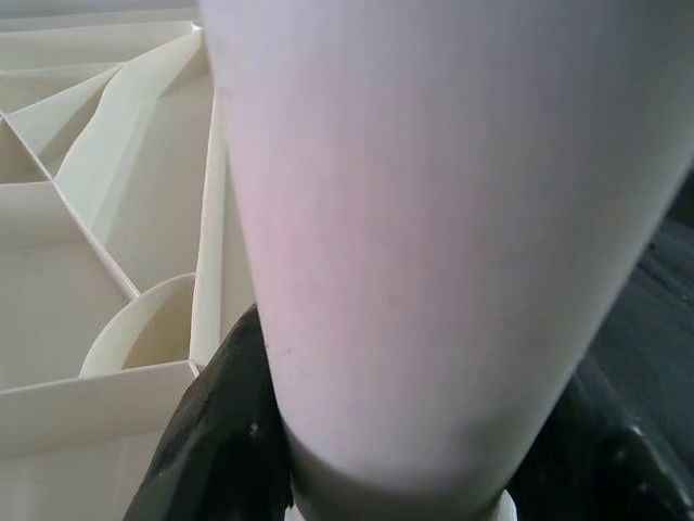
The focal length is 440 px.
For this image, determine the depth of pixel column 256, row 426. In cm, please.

5.6cm or so.

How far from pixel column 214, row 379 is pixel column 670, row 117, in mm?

Roughly 62mm in a straight line.

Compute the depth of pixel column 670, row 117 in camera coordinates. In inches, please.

Roughly 1.7in from the viewpoint.

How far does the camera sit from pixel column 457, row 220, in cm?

I'd estimate 4.8cm.

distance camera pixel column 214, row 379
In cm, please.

About 6.1cm from the camera.

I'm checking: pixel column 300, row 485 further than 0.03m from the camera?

Yes

